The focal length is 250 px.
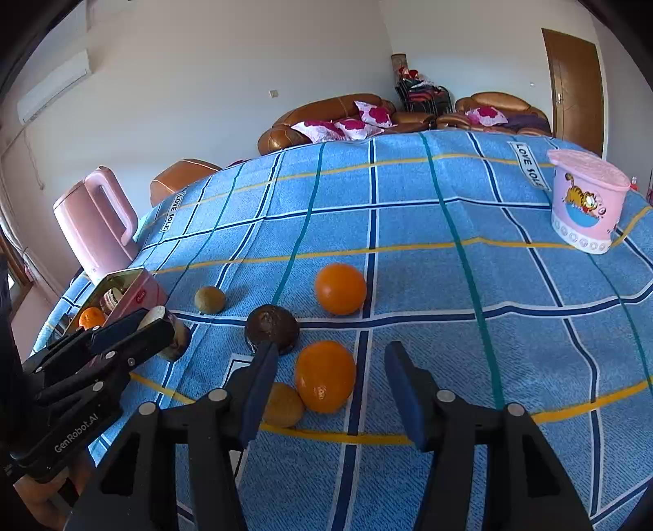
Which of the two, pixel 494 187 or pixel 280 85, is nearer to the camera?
pixel 494 187

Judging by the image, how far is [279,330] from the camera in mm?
157

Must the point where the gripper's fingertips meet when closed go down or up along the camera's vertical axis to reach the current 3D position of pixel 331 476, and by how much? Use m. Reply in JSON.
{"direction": "down", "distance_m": 0.063}

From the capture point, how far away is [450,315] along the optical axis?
0.150 m

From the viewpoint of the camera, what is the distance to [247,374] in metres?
0.087

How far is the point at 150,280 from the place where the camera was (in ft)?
0.750

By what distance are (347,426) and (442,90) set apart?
4172mm

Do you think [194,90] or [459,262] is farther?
[194,90]

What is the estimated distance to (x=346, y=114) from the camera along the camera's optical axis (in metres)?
2.404

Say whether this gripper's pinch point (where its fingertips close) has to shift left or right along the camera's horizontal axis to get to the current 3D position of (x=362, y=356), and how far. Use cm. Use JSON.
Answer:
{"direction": "right", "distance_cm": 1.9}

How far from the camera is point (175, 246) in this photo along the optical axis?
35.0cm

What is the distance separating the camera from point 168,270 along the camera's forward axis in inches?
11.90

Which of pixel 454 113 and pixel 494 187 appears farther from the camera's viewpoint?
pixel 454 113

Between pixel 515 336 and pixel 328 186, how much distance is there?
10.95 inches

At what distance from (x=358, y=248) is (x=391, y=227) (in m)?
0.042

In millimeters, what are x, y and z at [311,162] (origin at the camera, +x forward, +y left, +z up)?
(344, 27, 176)

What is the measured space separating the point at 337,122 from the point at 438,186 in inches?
96.57

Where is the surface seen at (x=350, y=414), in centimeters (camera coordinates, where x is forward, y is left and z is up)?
(12.4, -1.2, -7.3)

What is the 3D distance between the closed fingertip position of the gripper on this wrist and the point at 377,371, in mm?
33

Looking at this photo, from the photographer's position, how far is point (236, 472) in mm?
106

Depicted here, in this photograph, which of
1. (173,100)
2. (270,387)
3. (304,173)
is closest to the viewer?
(270,387)

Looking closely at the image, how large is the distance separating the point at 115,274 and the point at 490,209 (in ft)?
1.609

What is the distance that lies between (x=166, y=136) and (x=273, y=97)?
120.5 cm

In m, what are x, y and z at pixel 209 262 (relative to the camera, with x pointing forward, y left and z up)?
(0.281, 0.146, 0.023)

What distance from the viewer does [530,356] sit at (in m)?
0.108

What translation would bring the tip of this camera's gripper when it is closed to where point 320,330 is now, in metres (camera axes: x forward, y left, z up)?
(0.044, 0.008, 0.002)

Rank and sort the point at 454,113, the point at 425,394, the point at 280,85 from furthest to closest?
the point at 454,113 → the point at 280,85 → the point at 425,394
